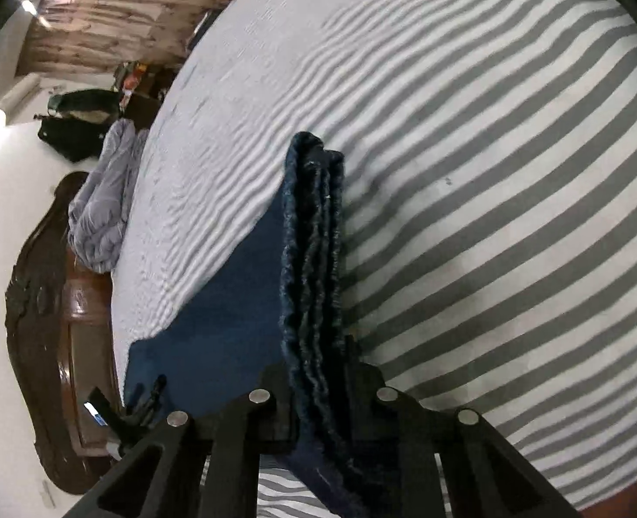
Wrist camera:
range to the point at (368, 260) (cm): 14.6
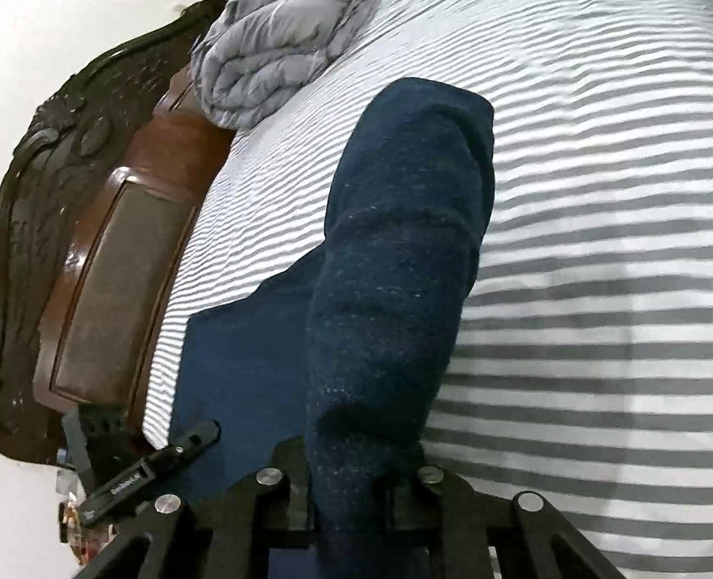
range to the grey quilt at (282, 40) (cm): 63.5
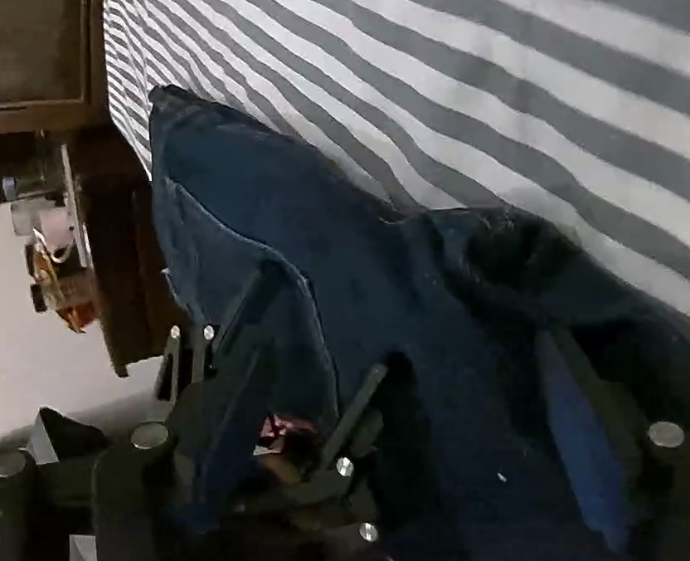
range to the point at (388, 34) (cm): 15.8
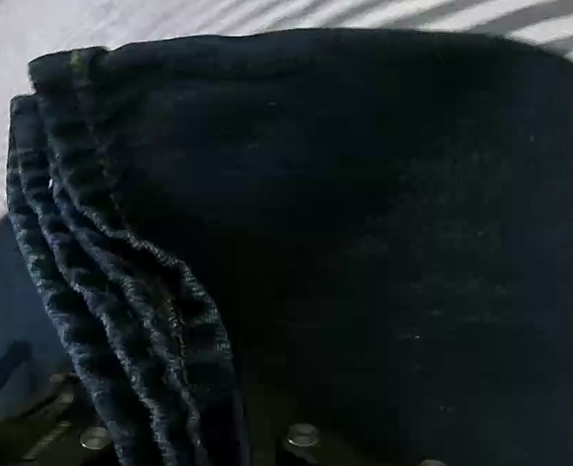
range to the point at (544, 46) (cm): 16.5
